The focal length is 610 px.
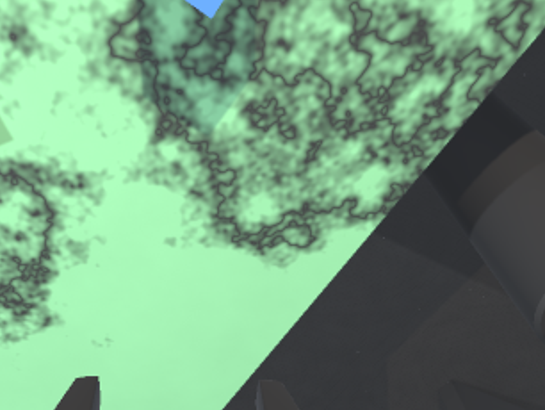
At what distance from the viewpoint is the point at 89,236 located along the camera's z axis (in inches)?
14.04

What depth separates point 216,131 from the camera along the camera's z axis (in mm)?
338

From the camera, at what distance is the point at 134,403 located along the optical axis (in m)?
0.437

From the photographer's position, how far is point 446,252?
1296 mm

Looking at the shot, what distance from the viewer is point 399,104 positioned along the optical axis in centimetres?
34.9

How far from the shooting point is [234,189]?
0.357 metres

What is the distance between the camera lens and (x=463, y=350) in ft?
4.777

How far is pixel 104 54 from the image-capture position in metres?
0.307
